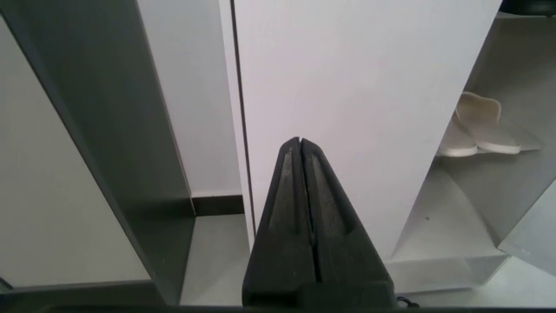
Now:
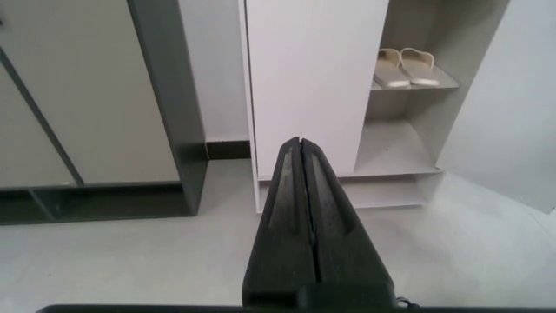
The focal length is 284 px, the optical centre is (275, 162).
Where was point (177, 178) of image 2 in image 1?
[146, 276]
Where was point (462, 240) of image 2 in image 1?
out of view
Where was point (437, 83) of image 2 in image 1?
[516, 150]
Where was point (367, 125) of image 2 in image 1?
hidden
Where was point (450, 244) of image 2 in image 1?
out of view
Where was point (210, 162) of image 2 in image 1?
[198, 219]
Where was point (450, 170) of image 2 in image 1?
[518, 255]
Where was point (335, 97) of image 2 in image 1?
[375, 177]
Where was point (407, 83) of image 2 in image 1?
[474, 149]
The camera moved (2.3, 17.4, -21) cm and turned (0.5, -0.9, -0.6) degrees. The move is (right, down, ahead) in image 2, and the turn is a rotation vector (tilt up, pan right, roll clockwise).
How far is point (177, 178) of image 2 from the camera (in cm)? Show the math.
In image 1: (146, 276)
Lens distortion: small
With the camera's turn undone = (146, 276) rotated by (-0.5, 0.9, 0.6) degrees = (150, 277)
Disparity in y = 277 − 178 = 99 px
Pixels from centre = 277 − 162 = 115 px
Depth = (focal length × move down − pixels from centre × move ahead) / disparity = (284 × 17.4 − 115 × (-21)) / 99 = (4941.6 − (-2415)) / 99 = 7356.6 / 99 = 74.3 cm
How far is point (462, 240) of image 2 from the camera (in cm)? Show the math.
In image 1: out of view, so can't triangulate
Depth by eye ≈ 79.1 cm
